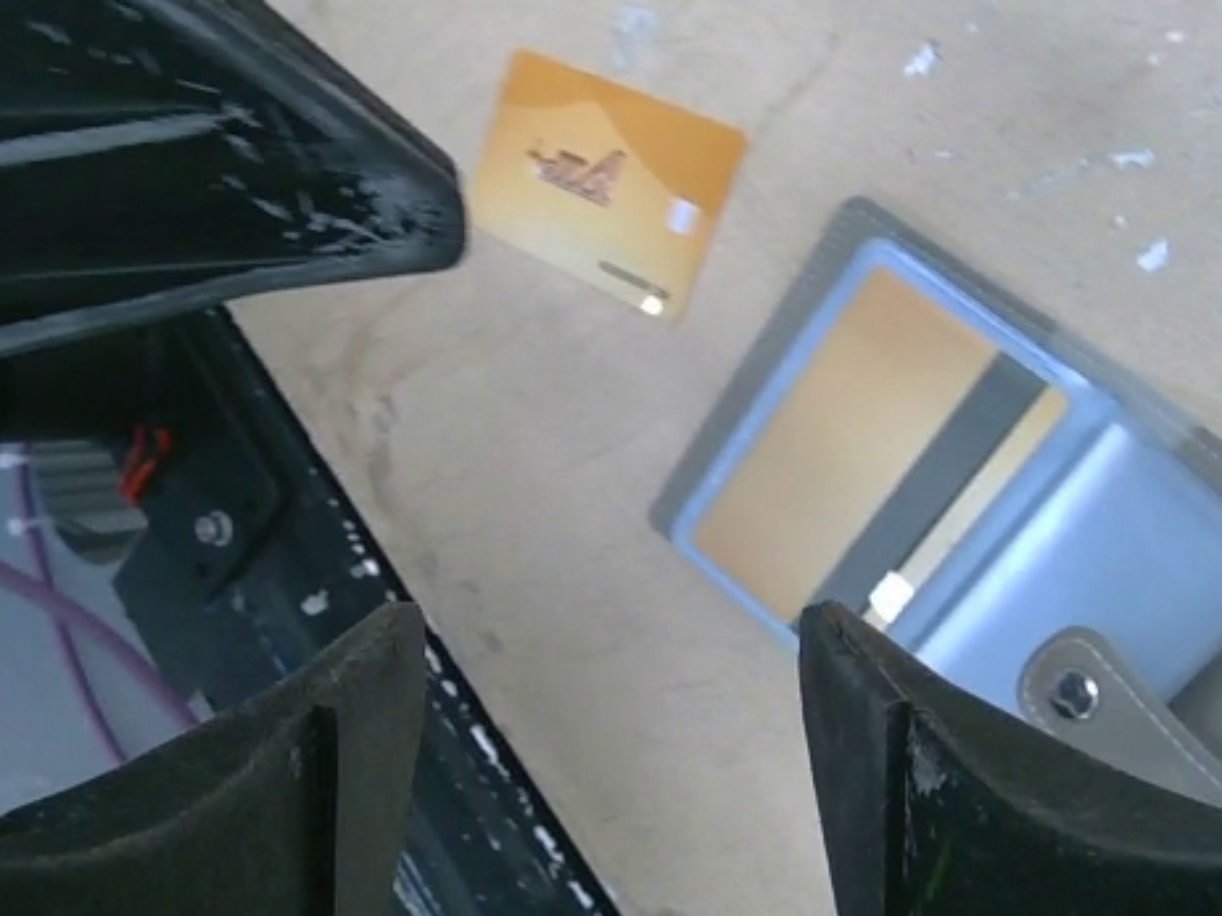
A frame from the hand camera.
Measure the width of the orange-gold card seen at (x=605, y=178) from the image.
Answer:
0.053 m.
